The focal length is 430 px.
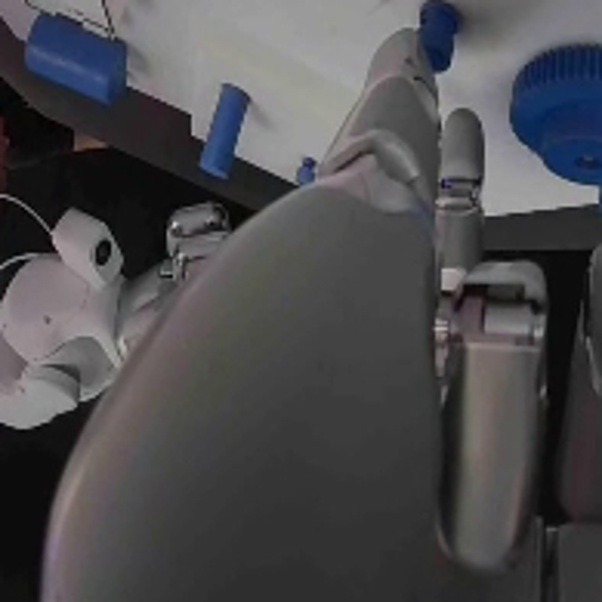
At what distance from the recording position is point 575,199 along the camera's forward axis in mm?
203

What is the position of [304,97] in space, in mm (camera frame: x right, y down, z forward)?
(1, -74, 180)

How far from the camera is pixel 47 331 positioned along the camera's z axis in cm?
30.2

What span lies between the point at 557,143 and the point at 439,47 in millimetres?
50

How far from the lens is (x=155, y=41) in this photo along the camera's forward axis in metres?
0.203

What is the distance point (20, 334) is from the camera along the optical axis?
300 millimetres

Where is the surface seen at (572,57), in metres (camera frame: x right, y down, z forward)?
(0.085, -0.059, 0.104)

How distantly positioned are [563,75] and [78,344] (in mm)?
345

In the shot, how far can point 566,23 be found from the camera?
98 millimetres

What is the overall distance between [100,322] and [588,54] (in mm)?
332

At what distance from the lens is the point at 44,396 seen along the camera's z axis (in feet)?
1.030

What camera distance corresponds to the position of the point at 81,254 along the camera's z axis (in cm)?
29.9

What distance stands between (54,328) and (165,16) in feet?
0.733

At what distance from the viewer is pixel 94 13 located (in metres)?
0.149

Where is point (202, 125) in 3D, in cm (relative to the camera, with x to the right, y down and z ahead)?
(-6.8, -9.5, 26.8)

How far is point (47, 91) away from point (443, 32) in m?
0.494

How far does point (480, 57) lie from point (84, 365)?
334mm

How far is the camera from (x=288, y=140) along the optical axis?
0.238 meters
